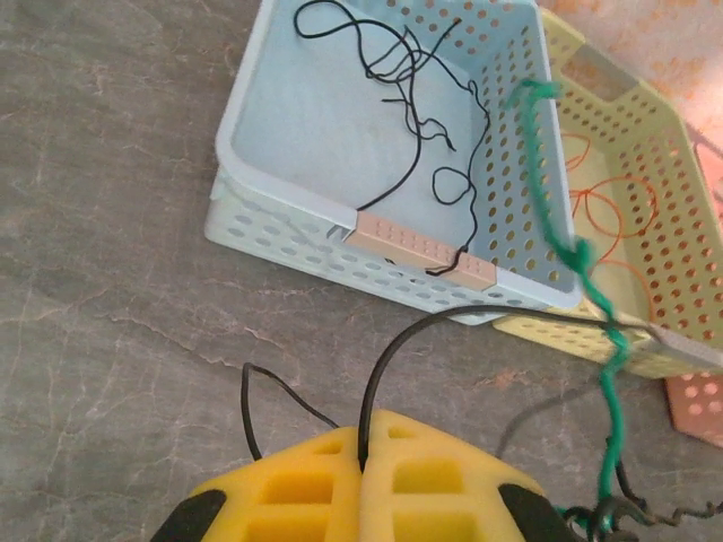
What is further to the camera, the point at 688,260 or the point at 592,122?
the point at 592,122

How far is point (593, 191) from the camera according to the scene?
0.468 meters

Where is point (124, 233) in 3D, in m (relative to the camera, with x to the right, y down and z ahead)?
(-0.119, -0.020, 0.227)

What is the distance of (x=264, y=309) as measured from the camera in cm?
24.8

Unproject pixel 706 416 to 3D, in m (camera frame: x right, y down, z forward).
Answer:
(0.291, 0.119, 0.365)

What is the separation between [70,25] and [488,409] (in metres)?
0.349

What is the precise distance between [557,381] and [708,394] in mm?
142

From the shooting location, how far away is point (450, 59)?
1.376ft

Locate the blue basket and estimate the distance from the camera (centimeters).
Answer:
(294, 233), 22.0 centimeters

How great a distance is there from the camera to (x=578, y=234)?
0.427 meters

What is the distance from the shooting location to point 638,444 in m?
0.358

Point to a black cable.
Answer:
(374,376)

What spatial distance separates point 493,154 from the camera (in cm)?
35.9

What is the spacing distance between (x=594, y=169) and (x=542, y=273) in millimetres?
282

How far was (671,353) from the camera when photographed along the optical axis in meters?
0.292

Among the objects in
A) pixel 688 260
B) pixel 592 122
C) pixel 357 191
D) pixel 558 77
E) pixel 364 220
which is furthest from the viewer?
pixel 592 122

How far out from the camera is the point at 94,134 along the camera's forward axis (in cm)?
23.8

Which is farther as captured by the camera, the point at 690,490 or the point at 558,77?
the point at 558,77

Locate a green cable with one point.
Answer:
(615, 410)

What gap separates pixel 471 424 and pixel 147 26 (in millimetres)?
329

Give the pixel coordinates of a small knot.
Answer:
[615, 516]
